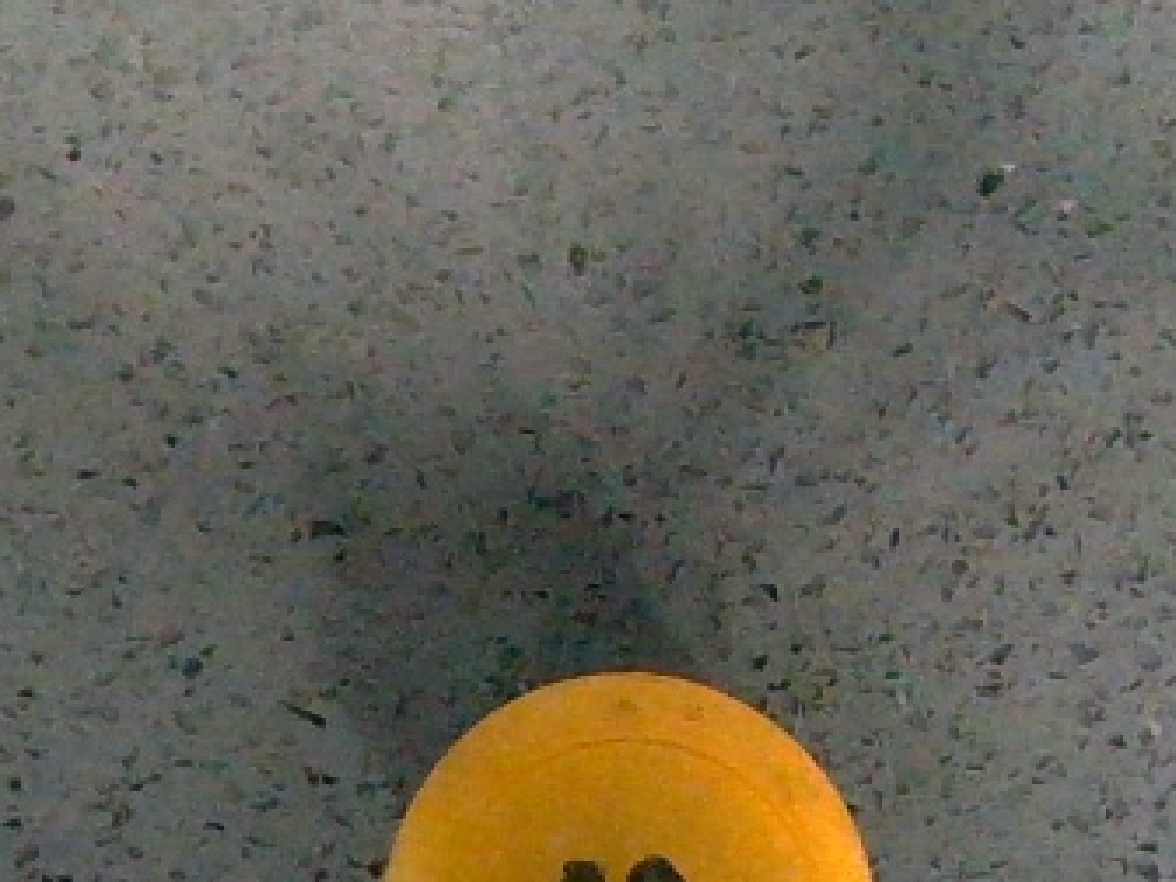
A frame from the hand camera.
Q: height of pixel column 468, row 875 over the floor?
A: 6.7cm
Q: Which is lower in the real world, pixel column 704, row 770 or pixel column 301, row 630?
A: pixel column 301, row 630
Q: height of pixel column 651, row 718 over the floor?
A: 6.7cm
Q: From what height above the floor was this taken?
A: 17.3cm
